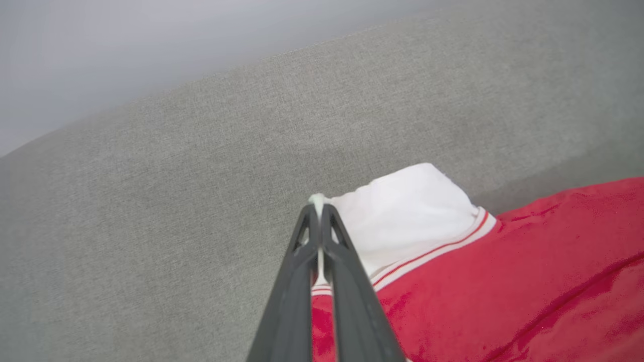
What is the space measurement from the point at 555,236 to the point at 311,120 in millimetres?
244

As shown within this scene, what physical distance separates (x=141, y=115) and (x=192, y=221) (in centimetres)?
13.0

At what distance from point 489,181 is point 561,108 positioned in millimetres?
129

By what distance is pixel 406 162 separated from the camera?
0.24 metres

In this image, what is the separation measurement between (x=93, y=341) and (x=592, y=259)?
17.65 inches

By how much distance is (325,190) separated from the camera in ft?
0.77

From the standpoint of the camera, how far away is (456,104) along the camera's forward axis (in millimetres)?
256

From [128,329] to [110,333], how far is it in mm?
17

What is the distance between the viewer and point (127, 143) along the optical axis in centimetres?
25.1

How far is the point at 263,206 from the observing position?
231mm

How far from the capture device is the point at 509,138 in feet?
0.81

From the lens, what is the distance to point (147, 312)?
0.21 meters

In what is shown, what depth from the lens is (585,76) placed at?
272mm

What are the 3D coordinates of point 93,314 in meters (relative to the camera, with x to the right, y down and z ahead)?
(-0.208, 0.134, 0.214)

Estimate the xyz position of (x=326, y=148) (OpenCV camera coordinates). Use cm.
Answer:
(0.6, -2.2, 24.4)

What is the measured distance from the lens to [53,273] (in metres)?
0.22

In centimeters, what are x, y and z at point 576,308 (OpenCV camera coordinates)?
(21.6, 11.8, 19.3)

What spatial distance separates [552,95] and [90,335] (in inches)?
20.60
